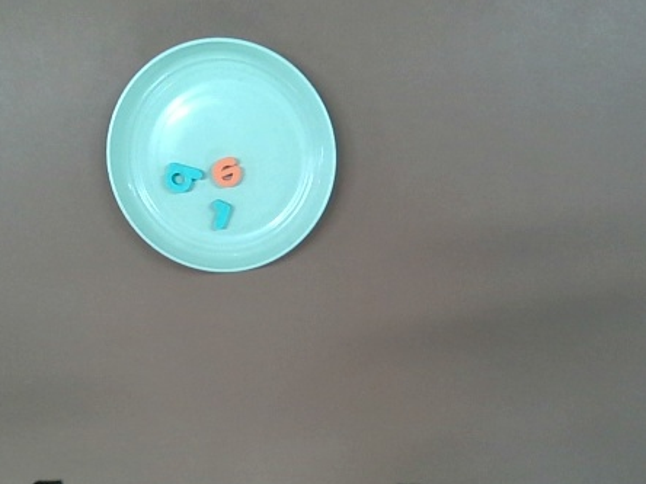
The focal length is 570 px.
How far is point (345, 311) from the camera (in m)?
0.551
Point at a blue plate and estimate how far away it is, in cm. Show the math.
Position in the image: (213, 101)
Opposite edges: (221, 38), (221, 271)
Apparent size = 271 - 38 = 233 px
Real size: about 19.8 cm
Distance = focal length * real size / apparent size = 570 * 19.8 / 233 = 48.4 cm
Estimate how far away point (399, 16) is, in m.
0.478
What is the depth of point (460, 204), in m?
0.522
